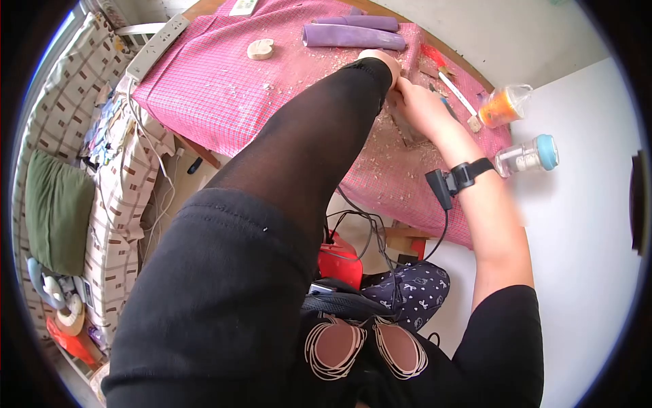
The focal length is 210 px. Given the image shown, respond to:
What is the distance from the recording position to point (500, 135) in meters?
0.455

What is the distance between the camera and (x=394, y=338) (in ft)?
0.726

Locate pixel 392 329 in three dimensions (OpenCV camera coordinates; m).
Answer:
(0.089, 0.176, 0.242)

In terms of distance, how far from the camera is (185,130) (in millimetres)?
320

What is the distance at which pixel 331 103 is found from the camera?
0.165 metres

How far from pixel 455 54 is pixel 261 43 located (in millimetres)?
607

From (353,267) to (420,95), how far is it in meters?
0.492

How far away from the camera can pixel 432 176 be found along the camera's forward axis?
12.40 inches

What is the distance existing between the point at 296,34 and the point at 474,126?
482 millimetres

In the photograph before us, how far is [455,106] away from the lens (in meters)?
0.412

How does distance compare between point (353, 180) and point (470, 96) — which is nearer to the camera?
point (353, 180)

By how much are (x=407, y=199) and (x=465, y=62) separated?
59.7 cm

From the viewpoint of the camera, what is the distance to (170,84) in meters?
0.270

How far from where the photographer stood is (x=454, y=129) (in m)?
0.277

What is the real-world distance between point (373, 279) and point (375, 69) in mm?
711

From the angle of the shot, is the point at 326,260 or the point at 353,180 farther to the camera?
the point at 326,260

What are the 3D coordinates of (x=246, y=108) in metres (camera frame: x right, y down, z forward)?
(-0.135, -0.154, 0.300)

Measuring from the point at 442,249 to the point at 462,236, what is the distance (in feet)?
1.646

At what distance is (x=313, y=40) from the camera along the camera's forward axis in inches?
12.48

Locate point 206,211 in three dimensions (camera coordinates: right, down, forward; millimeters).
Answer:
(-62, 5, 93)
